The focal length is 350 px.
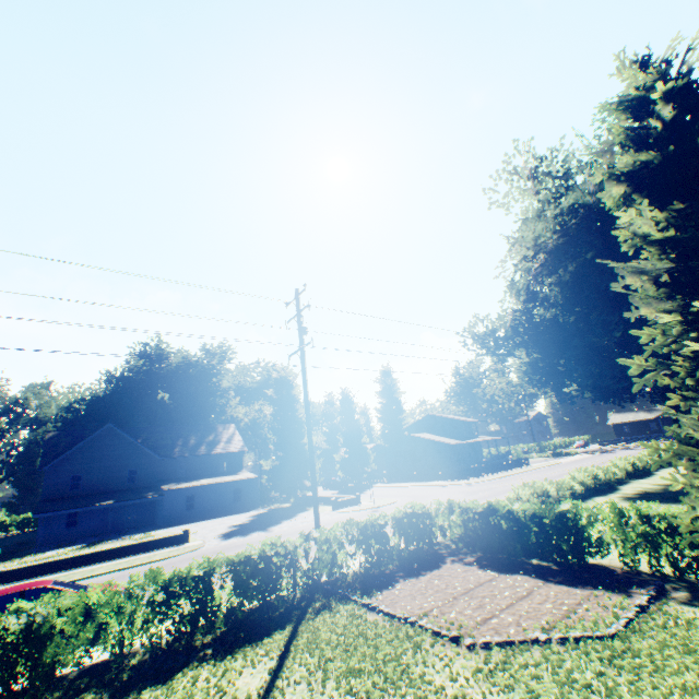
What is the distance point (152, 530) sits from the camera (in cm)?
3275

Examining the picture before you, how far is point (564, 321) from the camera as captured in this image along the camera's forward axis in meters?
23.6

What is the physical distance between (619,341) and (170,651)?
2538cm

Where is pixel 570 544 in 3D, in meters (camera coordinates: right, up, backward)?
(6.87, -6.05, -10.85)

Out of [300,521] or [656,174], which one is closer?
[656,174]

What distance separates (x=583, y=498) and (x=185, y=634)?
879 inches

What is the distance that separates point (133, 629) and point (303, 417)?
33.5 metres

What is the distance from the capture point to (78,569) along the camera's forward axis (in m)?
19.4

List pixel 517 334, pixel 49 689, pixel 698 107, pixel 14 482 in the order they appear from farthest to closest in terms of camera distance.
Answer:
1. pixel 14 482
2. pixel 517 334
3. pixel 49 689
4. pixel 698 107

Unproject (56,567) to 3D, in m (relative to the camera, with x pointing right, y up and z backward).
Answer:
(-16.32, -12.13, -19.45)

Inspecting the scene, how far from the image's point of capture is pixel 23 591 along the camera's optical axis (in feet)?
33.3

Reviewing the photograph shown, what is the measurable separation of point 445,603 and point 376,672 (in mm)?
3394

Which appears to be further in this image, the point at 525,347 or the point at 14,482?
the point at 14,482

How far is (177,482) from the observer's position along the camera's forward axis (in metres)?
39.2

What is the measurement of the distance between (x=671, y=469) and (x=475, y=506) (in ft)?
87.5

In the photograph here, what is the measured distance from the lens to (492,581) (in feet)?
34.7

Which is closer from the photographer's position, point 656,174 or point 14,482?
point 656,174

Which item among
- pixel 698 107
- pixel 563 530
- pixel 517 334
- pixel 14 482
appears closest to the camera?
pixel 698 107

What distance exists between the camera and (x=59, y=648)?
305 inches

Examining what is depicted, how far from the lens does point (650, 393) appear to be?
95.1 feet

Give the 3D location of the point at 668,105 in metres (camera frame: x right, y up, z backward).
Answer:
(6.67, 5.09, -7.29)

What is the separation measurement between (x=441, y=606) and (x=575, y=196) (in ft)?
84.5

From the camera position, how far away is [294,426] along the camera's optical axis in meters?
41.0
